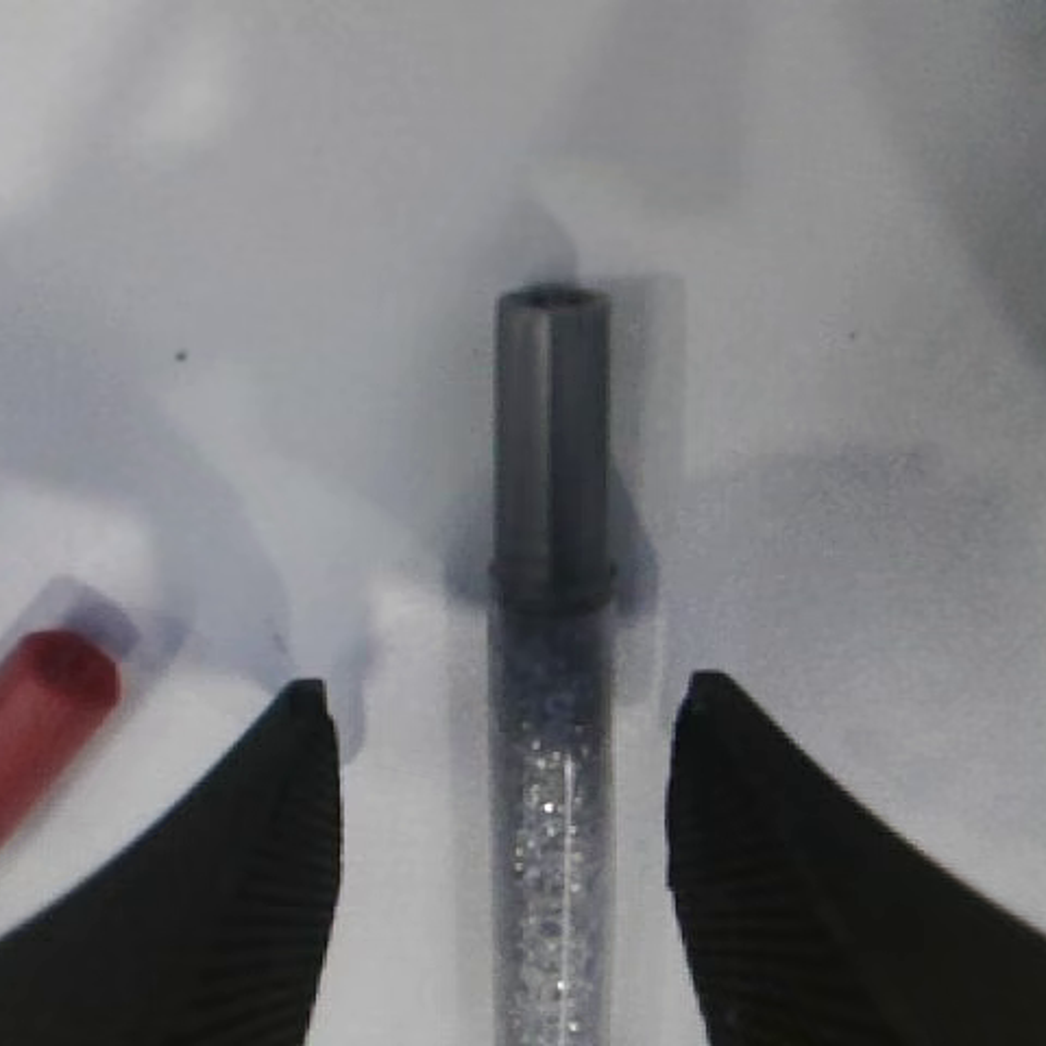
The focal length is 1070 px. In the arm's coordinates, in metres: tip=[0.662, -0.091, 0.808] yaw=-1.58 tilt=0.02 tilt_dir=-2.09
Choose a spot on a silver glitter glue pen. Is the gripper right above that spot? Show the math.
Silver glitter glue pen: at (552, 619)
Spot straight below the gripper: (500, 705)
Gap right in the image ~ 0.005 m
Gap up in the image ~ 0.014 m
Image right, in the arm's axes = (cos(yaw), sin(yaw)) = (cos(-1.58), sin(-1.58)) = (-0.009, -1.000)
Image up, in the arm's axes = (-sin(yaw), cos(yaw)) = (1.000, -0.009)
Move = gap right * image right + gap up * image up = 0.005 * (-0.009, -1.000) + 0.014 * (1.000, -0.009) = (0.014, -0.005) m
New position = tip + move = (0.662, -0.091) + (0.014, -0.005) = (0.676, -0.096) m
Length of the move = sqrt(0.014**2 + (-0.005)**2) = 0.015 m
Lined up (within 0.02 m)? 0.015 < 0.02, so yes
